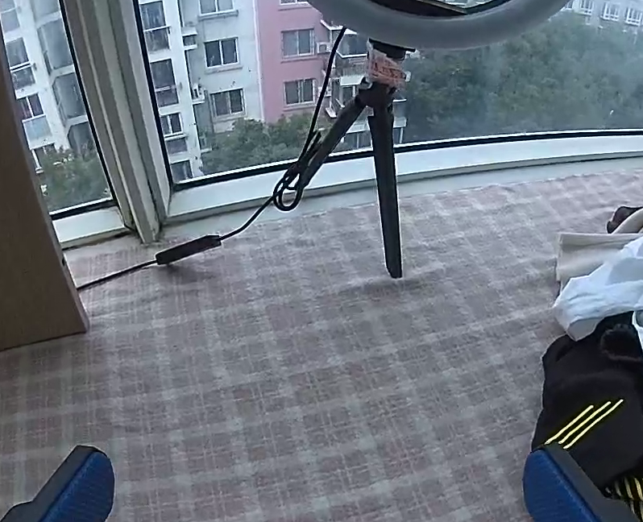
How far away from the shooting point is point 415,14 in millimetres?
347

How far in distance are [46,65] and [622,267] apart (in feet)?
1.92

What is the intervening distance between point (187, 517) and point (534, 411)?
29.6 centimetres

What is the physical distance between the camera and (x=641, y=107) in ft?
2.25

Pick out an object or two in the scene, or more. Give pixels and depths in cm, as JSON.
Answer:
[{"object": "tripod", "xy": [384, 173], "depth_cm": 45.2}, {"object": "checked cloth", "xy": [287, 402], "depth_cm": 39.2}]

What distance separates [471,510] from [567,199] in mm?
443

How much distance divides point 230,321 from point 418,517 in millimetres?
244

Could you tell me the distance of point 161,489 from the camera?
0.33m

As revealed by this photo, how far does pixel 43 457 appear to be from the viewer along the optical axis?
1.135ft

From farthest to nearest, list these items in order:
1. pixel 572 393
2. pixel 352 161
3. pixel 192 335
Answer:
pixel 352 161 → pixel 192 335 → pixel 572 393

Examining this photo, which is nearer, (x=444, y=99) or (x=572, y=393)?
(x=572, y=393)

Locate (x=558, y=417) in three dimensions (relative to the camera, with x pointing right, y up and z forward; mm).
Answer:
(171, -110, 312)

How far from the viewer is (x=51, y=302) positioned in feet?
1.37

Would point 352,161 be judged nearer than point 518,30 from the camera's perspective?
No

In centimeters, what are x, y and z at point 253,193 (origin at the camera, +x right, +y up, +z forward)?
(-8.0, 8.0, 57.5)

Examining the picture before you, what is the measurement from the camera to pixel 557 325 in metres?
0.45

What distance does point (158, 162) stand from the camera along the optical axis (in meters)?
0.52

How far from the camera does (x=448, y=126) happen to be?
2.060 ft
